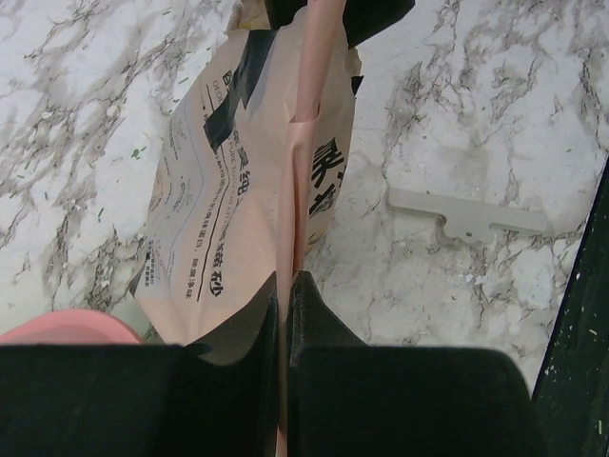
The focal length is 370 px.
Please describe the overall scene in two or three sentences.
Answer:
A pale, pinkish package printed with dark characters stands on a white surface with grey marbling, and the dark jaws of a gripper extend from the bottom of the view. A translucent, flat piece with a notched shape lies to the right, and part of a pink rounded object is visible at the lower left. A dark area borders the surface along the right edge.
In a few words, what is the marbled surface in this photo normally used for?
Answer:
Supporting objects placed on it.
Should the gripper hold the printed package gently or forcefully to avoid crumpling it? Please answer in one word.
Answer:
Gently
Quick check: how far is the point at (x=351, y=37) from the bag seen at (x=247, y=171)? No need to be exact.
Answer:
8cm
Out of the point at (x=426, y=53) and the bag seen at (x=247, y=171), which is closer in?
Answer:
The bag seen at (x=247, y=171)
